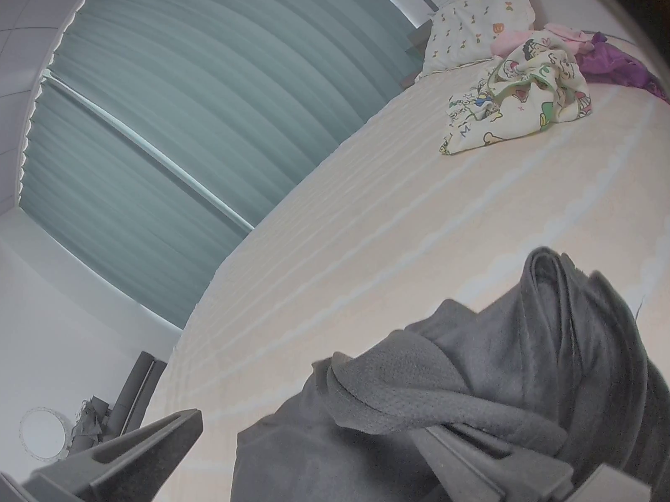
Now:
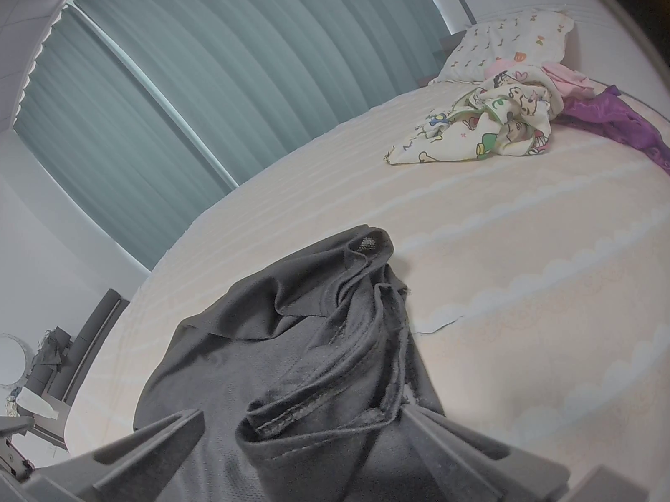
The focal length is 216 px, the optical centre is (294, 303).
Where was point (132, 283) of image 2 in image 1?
[166, 343]
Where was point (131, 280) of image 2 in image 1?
[163, 341]
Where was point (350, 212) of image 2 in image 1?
[442, 210]
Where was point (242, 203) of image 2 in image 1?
[270, 239]
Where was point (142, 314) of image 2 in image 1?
[187, 378]
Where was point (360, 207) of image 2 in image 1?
[452, 203]
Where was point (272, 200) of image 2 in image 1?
[312, 226]
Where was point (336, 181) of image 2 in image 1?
[391, 186]
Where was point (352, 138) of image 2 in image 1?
[371, 147]
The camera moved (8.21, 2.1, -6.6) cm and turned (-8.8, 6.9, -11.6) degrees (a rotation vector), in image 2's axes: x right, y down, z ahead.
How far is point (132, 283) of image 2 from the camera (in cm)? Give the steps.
In image 1: (166, 343)
Lens distortion: too large to triangulate
Depth ≈ 203.6 cm
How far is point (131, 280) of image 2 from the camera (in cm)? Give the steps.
In image 1: (163, 341)
Lens distortion: too large to triangulate
Depth ≈ 202.5 cm
